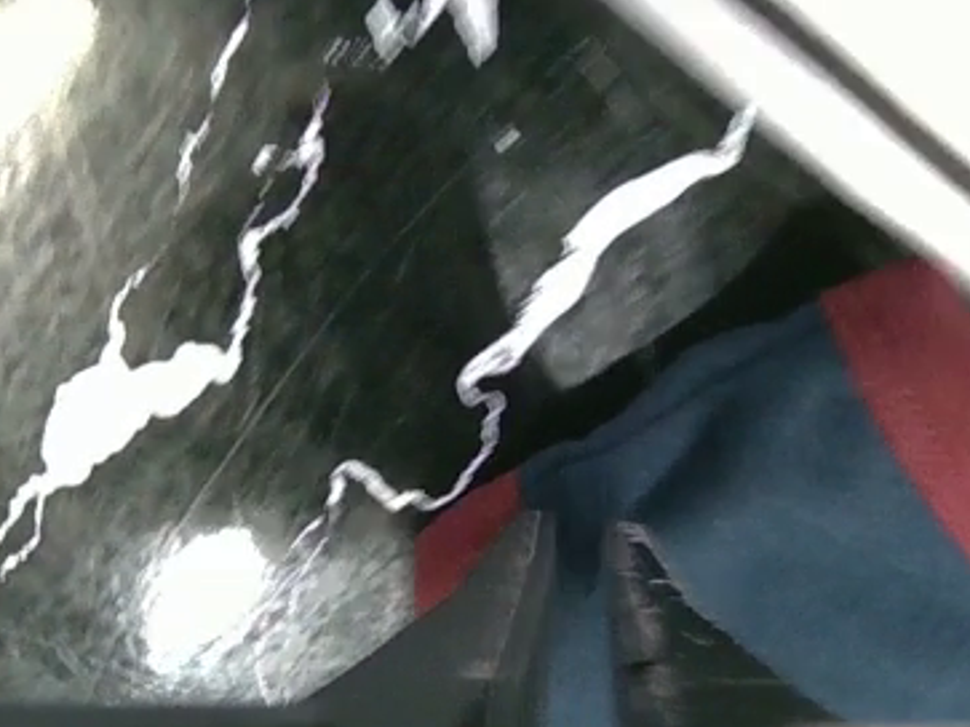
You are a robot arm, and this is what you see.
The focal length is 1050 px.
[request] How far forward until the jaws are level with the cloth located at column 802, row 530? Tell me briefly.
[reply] 1.0 centimeters forward.
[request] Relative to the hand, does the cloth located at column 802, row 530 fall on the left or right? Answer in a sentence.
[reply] Pretty sure it's right.
